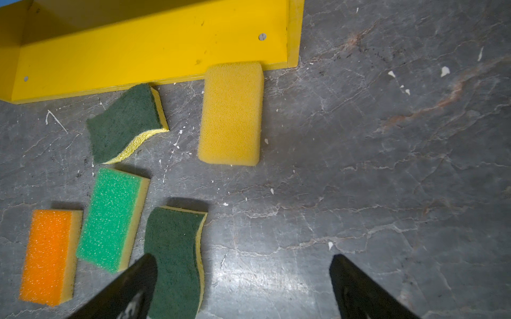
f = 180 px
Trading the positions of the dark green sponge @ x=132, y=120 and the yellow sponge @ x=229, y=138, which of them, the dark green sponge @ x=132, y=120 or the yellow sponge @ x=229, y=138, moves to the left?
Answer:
The yellow sponge
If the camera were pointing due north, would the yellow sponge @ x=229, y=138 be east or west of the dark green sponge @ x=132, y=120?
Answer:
East
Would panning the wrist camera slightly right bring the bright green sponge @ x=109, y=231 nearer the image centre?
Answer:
No
